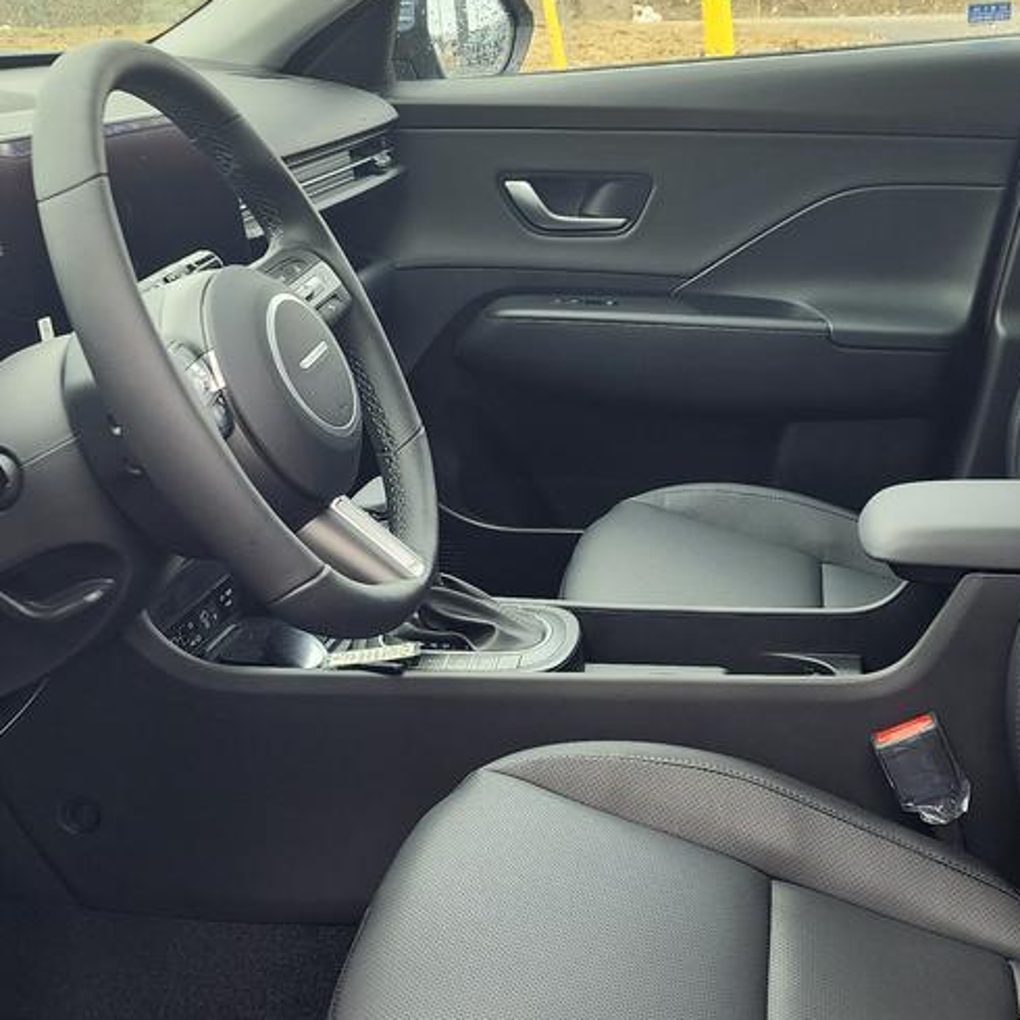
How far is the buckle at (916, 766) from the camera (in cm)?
129.4
